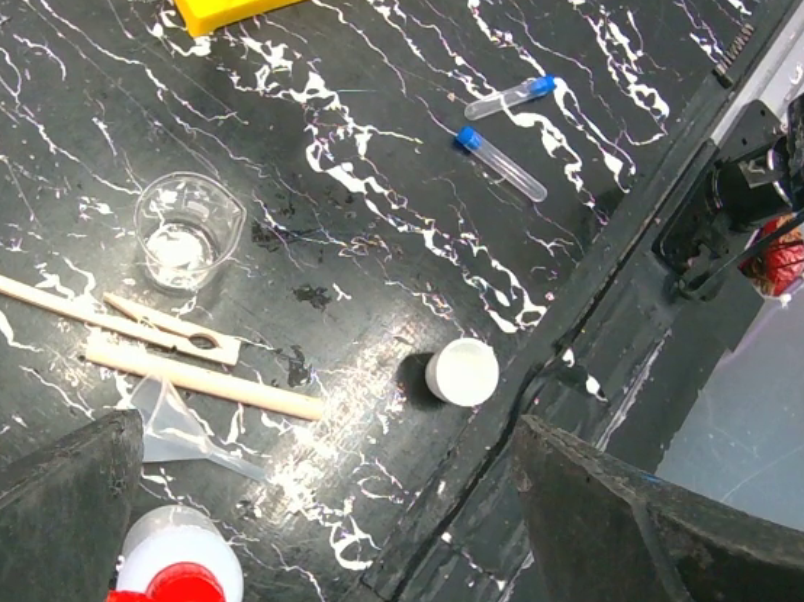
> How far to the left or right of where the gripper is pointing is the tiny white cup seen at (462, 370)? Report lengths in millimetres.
My estimate is 87 mm right.
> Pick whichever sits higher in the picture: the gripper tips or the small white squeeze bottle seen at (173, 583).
The gripper tips are higher in the picture.
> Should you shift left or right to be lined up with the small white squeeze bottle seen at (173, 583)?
Left!
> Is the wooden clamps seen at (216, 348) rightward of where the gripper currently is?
No
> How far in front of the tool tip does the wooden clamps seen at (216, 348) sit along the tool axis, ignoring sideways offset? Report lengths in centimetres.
17.2 cm along the approach axis.
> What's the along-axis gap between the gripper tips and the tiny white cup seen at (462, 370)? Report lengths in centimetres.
Around 17.3 cm to go.
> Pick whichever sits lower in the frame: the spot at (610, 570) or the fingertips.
The spot at (610, 570) is lower in the frame.
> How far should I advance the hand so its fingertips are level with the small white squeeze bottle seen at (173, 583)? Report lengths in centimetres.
The small white squeeze bottle seen at (173, 583): 0.8 cm.
